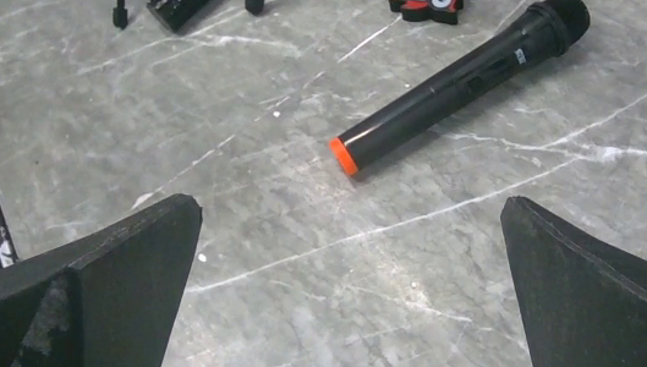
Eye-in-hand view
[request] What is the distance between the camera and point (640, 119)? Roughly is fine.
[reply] 0.40 m from the camera.
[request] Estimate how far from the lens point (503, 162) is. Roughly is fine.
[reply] Roughly 0.41 m from the viewpoint.
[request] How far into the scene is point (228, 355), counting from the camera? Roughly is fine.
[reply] That's 0.40 m.
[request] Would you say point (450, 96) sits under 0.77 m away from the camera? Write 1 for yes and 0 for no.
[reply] 1
